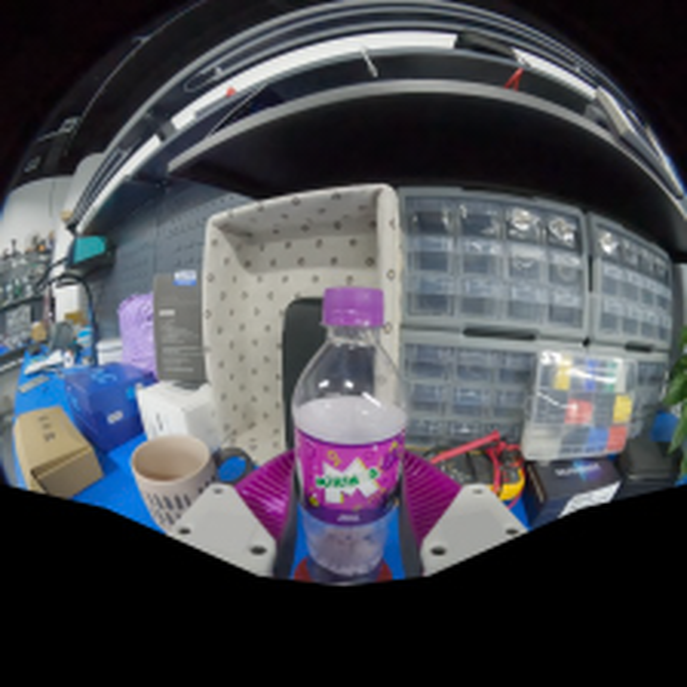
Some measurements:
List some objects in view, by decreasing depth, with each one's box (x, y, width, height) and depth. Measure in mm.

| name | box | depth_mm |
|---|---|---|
| gray box | [153, 270, 52, 113] | 385 |
| polka dot fabric bin | [202, 184, 200, 279] | 367 |
| clear plastic organizer box | [402, 331, 141, 117] | 322 |
| white box | [138, 380, 83, 71] | 313 |
| clear plastic organizer box | [402, 190, 187, 150] | 291 |
| beige mug | [132, 436, 110, 95] | 235 |

